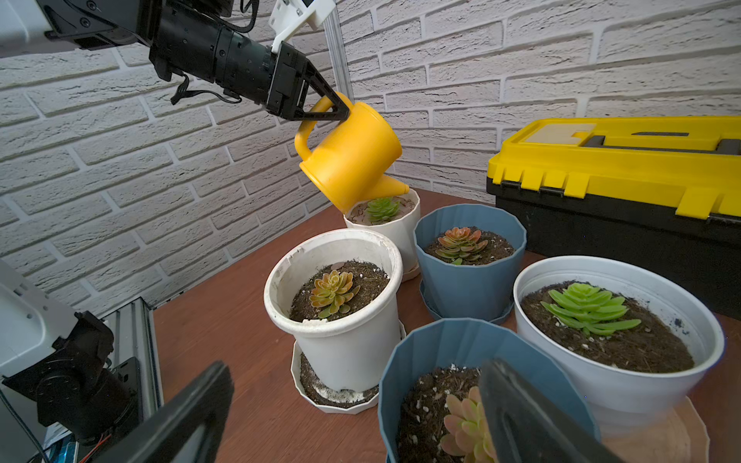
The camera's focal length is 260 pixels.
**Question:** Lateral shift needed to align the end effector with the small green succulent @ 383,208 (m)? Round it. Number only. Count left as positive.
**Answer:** -0.04

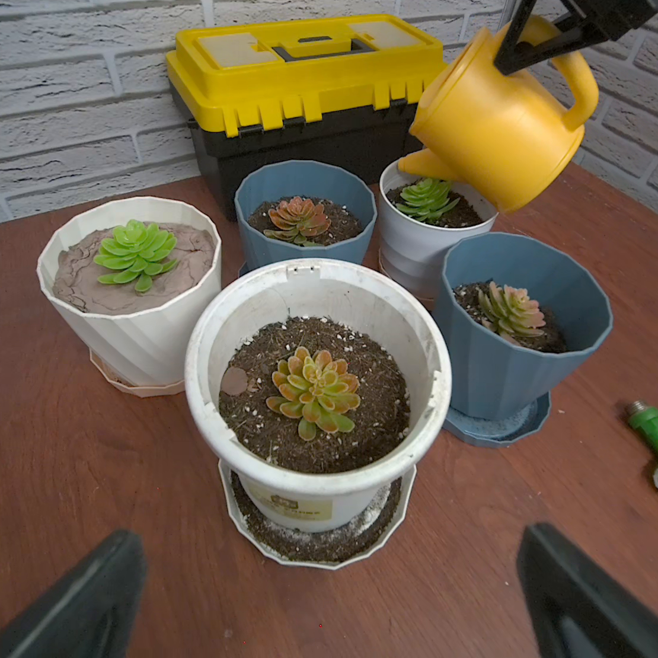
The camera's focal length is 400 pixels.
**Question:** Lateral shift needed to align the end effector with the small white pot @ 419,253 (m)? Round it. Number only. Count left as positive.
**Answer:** -0.09

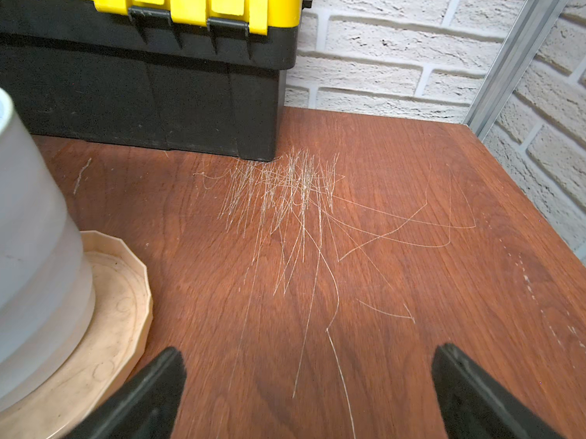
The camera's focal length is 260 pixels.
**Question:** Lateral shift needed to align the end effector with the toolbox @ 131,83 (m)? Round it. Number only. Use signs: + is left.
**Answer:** +0.18

